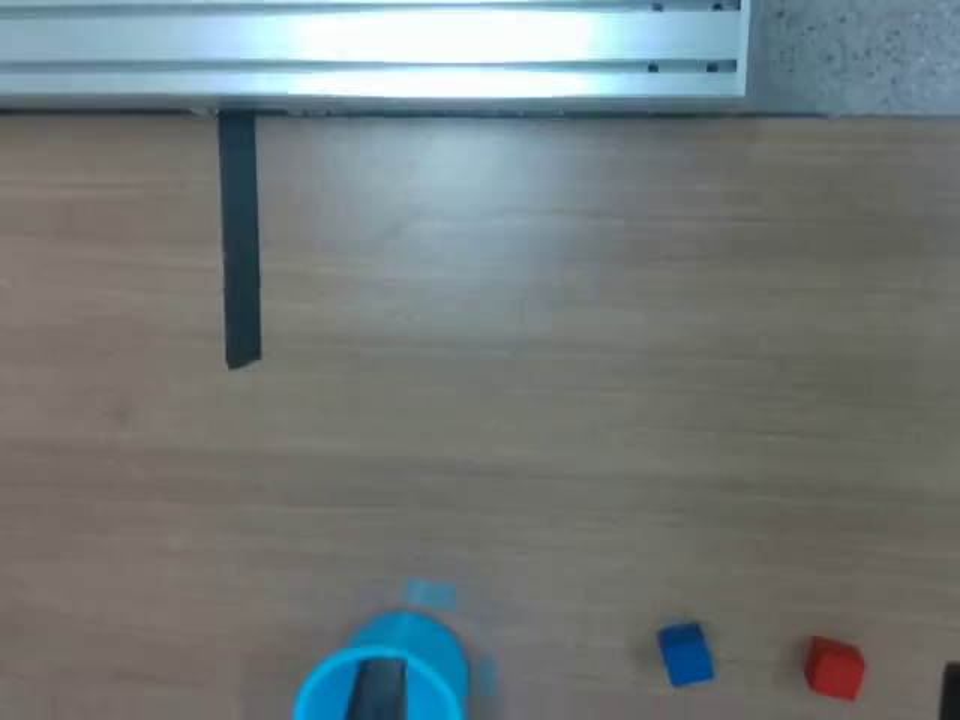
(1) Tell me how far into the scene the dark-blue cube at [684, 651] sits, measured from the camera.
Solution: Roughly 21.3 inches
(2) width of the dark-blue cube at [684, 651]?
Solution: Roughly 1.1 inches
